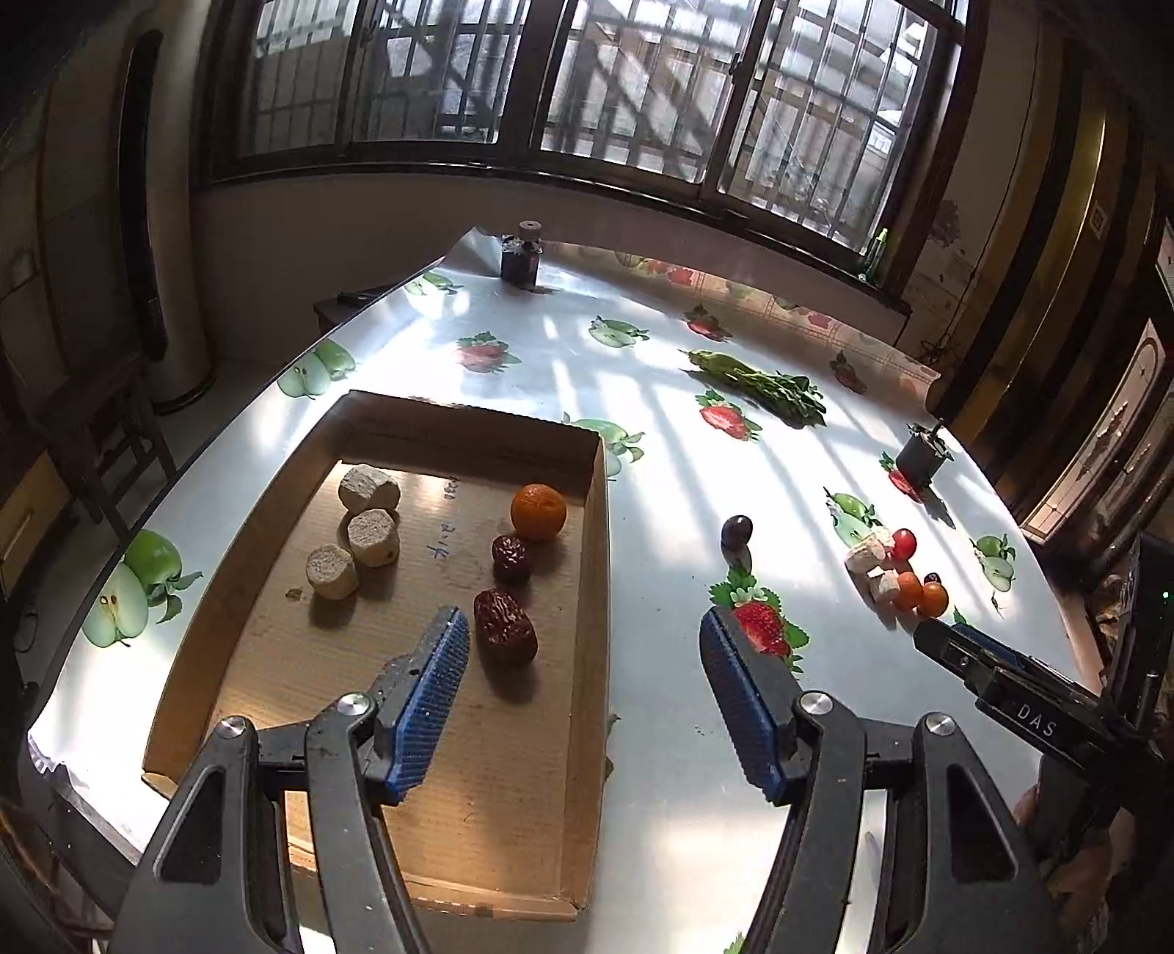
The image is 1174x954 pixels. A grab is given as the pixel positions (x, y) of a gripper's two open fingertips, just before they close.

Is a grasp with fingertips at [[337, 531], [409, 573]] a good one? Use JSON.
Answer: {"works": true}

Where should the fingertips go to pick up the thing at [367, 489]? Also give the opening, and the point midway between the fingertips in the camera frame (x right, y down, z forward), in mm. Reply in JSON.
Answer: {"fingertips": [[328, 534], [423, 499]], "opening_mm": 67, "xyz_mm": [-131, 13, 262]}

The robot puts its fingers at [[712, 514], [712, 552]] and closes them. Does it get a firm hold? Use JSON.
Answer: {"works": false, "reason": "slips"}

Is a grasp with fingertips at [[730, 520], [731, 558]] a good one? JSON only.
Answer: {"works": true}

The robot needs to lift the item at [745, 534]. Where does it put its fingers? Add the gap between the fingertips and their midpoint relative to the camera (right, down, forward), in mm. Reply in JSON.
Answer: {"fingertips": [[726, 507], [728, 571]], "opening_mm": 64, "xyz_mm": [105, 31, 320]}

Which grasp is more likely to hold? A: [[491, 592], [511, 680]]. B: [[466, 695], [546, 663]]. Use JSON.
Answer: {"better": "A", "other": "slips"}

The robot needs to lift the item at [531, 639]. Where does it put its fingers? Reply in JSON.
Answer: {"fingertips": [[462, 650], [538, 619]]}

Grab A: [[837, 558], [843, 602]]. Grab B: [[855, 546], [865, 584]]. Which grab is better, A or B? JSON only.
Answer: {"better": "B", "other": "misses"}

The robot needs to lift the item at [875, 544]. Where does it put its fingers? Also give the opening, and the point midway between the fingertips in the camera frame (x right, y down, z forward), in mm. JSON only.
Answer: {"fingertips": [[833, 536], [884, 592]], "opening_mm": 69, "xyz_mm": [232, 59, 329]}

